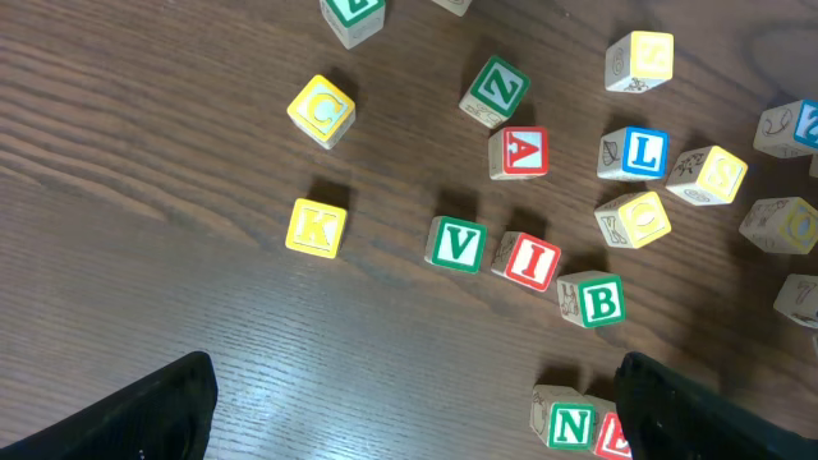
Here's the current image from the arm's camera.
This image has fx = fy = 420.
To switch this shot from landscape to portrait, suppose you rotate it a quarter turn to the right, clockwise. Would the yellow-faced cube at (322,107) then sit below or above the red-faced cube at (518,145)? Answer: above
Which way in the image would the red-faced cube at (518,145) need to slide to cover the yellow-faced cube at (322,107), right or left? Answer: left
